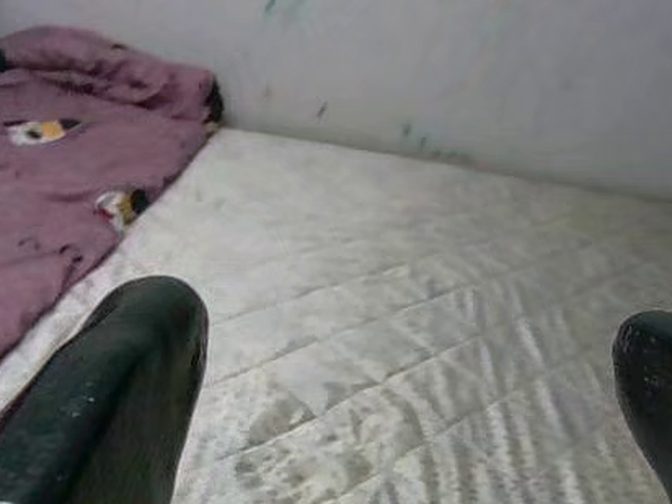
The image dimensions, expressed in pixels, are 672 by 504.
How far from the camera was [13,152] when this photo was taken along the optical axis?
1095mm

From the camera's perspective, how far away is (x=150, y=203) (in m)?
1.068

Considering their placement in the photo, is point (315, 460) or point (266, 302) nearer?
point (315, 460)

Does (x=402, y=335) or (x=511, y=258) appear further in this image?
(x=511, y=258)

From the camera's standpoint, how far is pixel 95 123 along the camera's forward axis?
1248mm

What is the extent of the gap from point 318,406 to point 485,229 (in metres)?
0.594

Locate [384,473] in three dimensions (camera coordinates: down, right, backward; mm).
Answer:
(212, 46, -622)

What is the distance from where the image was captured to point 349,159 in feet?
4.559

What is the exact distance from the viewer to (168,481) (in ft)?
0.298

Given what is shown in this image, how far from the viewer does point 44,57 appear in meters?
1.349

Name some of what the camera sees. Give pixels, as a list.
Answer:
- scuffed white wall (501,28)

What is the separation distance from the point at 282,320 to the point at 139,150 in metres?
0.506

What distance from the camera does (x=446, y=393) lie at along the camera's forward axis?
73.9 cm

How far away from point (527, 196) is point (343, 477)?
0.899m

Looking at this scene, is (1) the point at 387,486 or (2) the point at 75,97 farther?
(2) the point at 75,97

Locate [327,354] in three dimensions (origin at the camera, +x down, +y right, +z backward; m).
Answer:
(0.121, -0.010, -0.778)

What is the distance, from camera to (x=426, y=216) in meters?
1.182

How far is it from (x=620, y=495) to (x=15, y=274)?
0.718 meters
